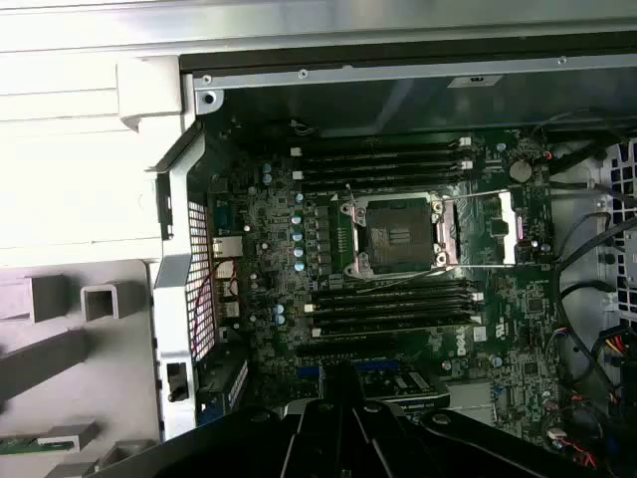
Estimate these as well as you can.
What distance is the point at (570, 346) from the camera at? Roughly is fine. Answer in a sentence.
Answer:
The point at (570, 346) is at a depth of 37cm.
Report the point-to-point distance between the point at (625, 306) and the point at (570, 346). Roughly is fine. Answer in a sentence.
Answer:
Measured point to point, the point at (625, 306) and the point at (570, 346) are 6cm apart.
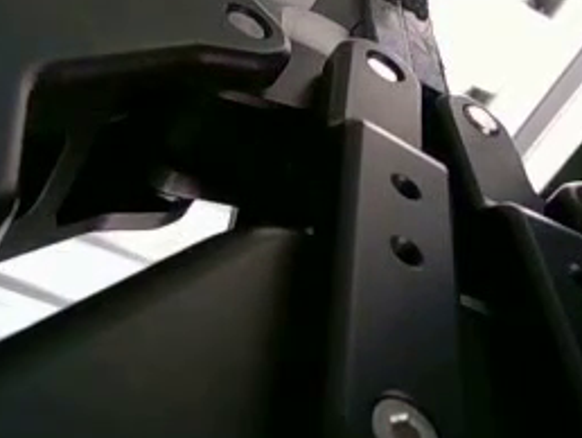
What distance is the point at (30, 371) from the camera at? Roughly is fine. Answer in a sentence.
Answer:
The point at (30, 371) is at a depth of 7cm.
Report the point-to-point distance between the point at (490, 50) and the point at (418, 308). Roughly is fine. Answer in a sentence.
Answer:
Measured point to point, the point at (490, 50) and the point at (418, 308) are 21cm apart.
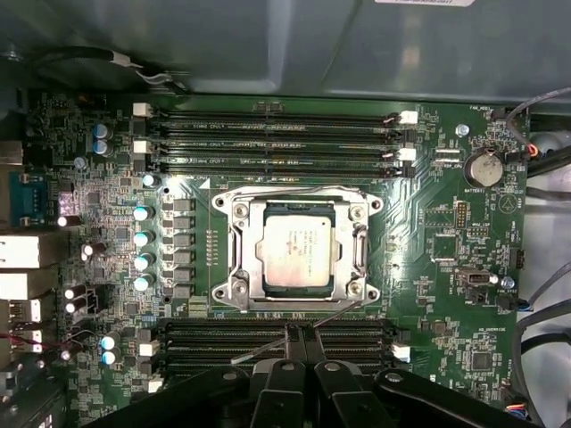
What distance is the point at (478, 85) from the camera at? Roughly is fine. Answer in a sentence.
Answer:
The point at (478, 85) is at a depth of 19cm.
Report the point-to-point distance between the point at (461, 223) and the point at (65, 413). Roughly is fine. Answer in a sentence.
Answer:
Measured point to point, the point at (461, 223) and the point at (65, 413) are 28cm apart.
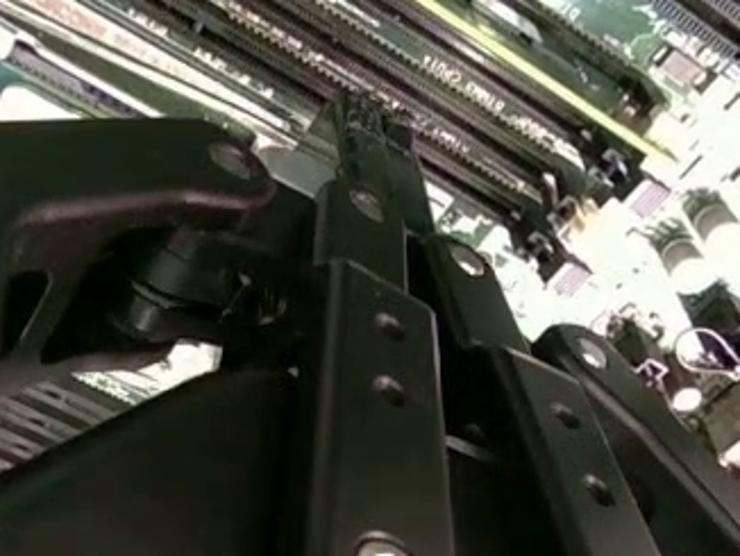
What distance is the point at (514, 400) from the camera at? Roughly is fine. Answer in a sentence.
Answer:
The point at (514, 400) is at a depth of 10cm.
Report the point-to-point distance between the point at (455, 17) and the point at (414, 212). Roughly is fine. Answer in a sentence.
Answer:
Measured point to point, the point at (455, 17) and the point at (414, 212) are 4cm apart.
